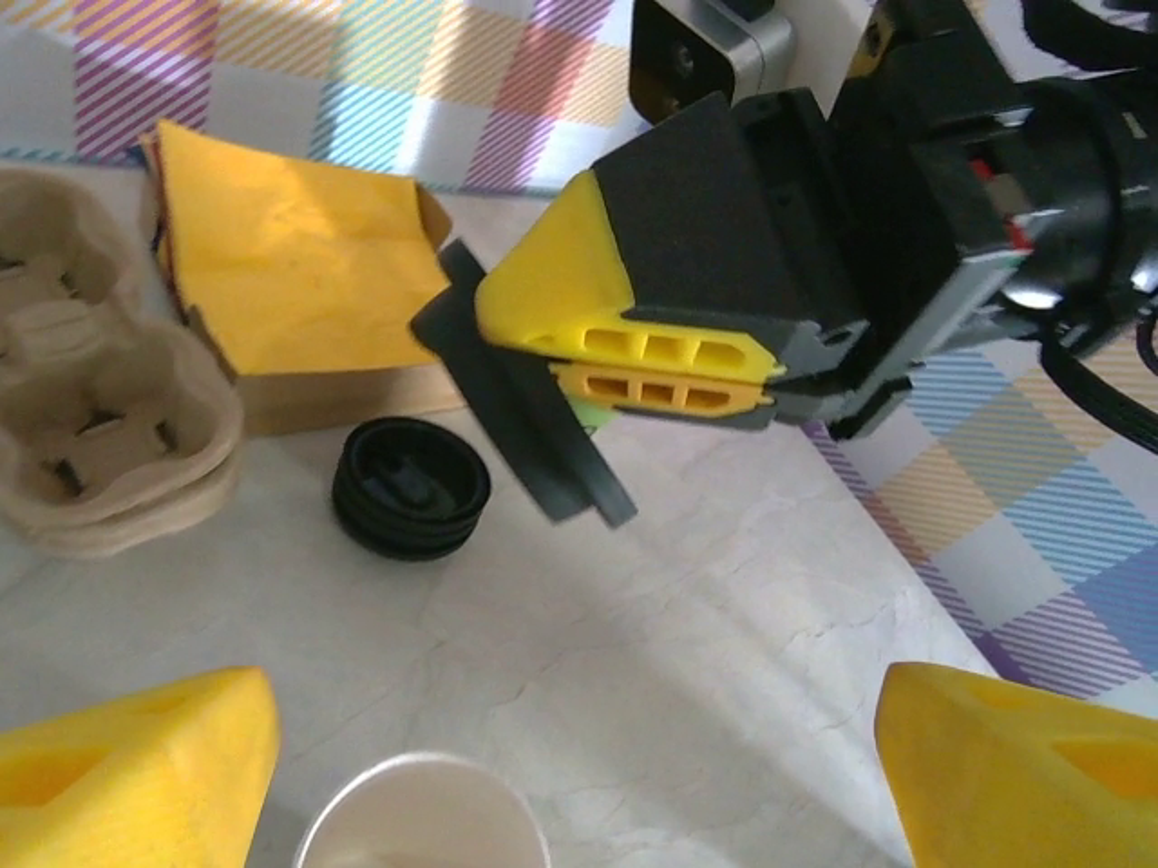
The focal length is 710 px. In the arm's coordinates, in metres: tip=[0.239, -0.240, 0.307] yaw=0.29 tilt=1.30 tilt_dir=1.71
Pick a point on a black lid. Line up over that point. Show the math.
Black lid: pixel (411, 483)
Spot straight below the gripper: below the image
Offset right in the image: about 0.022 m
Offset up in the image: about 0.250 m
Image right, in the arm's axes = (cos(yaw), sin(yaw)) = (cos(0.29), sin(0.29)) = (0.958, 0.286)
Image up, in the arm's axes = (-sin(yaw), cos(yaw)) = (-0.286, 0.958)
Move = offset right * image right + offset up * image up = 0.022 * (0.958, 0.286) + 0.250 * (-0.286, 0.958) = (-0.050, 0.246) m
New position = tip + move = (0.239, -0.240) + (-0.050, 0.246) = (0.189, 0.006) m
Length of the move = sqrt((-0.050)^2 + 0.246^2) = 0.251 m
Lined up before moving (within 0.02 m)? 0.251 >= 0.02, so no
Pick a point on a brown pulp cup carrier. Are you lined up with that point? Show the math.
Brown pulp cup carrier: pixel (118, 407)
Spot straight below the gripper: below the image
Offset right in the image: about -0.135 m
Offset up in the image: about 0.231 m
Image right, in the arm's axes = (cos(yaw), sin(yaw)) = (cos(0.29), sin(0.29)) = (0.958, 0.286)
Image up, in the arm's axes = (-sin(yaw), cos(yaw)) = (-0.286, 0.958)
Move = offset right * image right + offset up * image up = -0.135 * (0.958, 0.286) + 0.231 * (-0.286, 0.958) = (-0.195, 0.183) m
New position = tip + move = (0.239, -0.240) + (-0.195, 0.183) = (0.044, -0.057) m
Length of the move = sqrt((-0.195)^2 + 0.183^2) = 0.267 m
Lined up (within 0.02 m)? 0.267 >= 0.02, so no
